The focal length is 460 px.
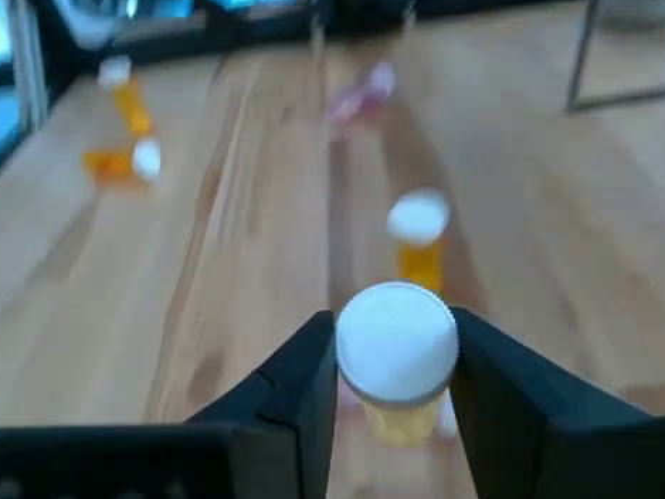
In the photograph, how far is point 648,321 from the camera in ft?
0.73

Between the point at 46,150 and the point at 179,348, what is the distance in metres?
0.32

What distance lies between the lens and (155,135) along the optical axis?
1.453 feet

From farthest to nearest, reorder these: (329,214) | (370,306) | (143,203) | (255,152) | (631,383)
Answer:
(255,152), (143,203), (329,214), (631,383), (370,306)

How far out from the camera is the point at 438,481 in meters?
0.19

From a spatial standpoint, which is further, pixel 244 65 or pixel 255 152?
pixel 244 65

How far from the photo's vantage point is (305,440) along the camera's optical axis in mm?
65

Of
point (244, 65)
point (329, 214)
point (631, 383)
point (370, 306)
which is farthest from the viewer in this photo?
point (244, 65)

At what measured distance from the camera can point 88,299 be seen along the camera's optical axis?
29.9 cm

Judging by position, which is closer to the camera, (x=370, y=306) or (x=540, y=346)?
(x=370, y=306)

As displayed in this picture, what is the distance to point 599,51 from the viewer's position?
41.9 centimetres

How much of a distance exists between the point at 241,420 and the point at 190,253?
27.0 centimetres

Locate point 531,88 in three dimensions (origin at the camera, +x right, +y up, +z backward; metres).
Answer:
(0.174, 0.141, -0.393)

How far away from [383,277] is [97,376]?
0.17m

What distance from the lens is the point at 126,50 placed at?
57.6 cm

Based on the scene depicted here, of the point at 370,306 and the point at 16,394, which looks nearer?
the point at 370,306

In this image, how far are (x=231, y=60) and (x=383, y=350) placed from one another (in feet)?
1.74

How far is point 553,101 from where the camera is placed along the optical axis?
37.3 cm

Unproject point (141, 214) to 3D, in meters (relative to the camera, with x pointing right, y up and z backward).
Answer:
(-0.145, 0.026, -0.355)

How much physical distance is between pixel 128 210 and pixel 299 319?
18.7 centimetres

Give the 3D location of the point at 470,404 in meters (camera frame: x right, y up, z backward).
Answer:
(0.026, -0.029, -0.084)

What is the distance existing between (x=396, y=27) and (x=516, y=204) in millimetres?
326

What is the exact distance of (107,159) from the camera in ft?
1.31
